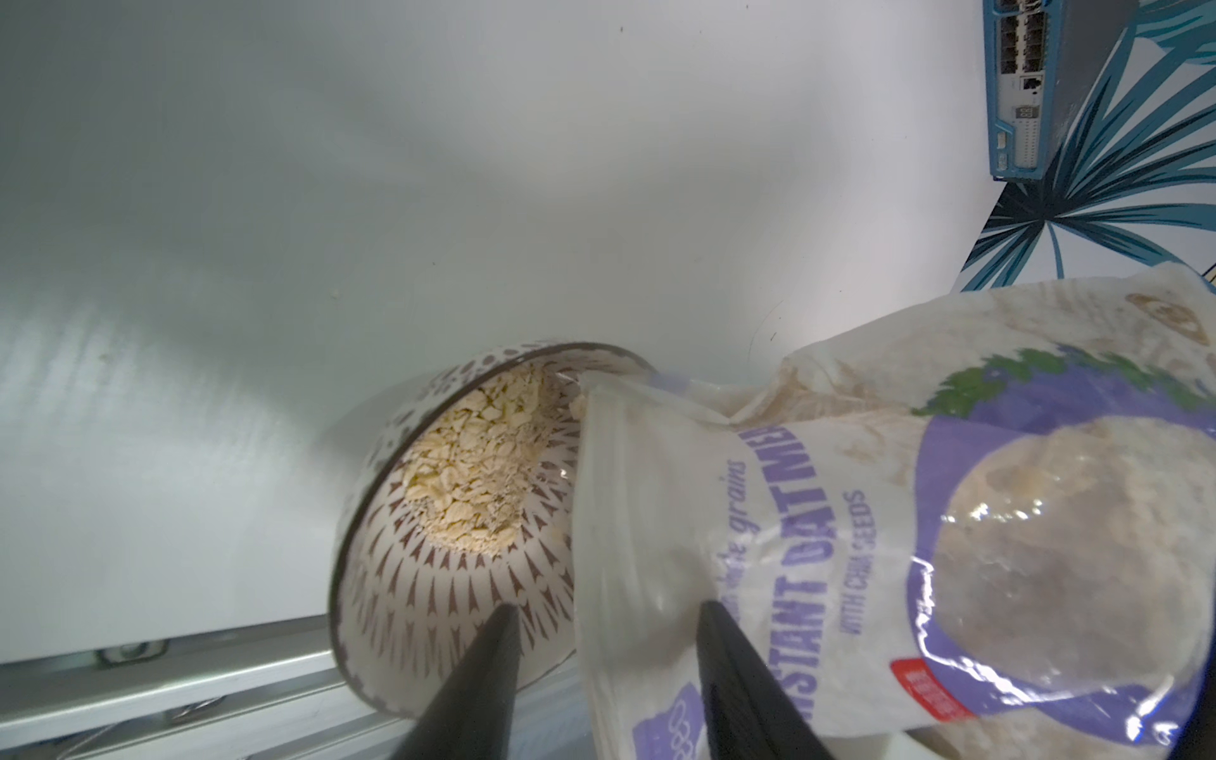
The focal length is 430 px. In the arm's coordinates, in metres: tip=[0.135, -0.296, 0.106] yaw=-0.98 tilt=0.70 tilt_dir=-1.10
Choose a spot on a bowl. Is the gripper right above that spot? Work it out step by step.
Bowl: at (460, 593)
Where the gripper would land: (462, 442)
Gap right in the image ≈ -0.016 m
Gap up in the image ≈ -0.048 m
Image right, in the arm's axes = (cos(yaw), sin(yaw)) = (cos(-0.98), sin(-0.98)) = (0.557, -0.830)
Image up, in the arm's axes = (-sin(yaw), cos(yaw)) = (0.830, 0.557)
Move = gap right * image right + gap up * image up = -0.016 * (0.557, -0.830) + (-0.048) * (0.830, 0.557) = (-0.049, -0.013) m
Target = tip + move = (0.135, -0.296) + (-0.049, -0.013) = (0.086, -0.309) m
Length of the move = sqrt((-0.049)^2 + (-0.013)^2) = 0.051 m
Lined up (within 0.02 m)? 0.051 >= 0.02, so no
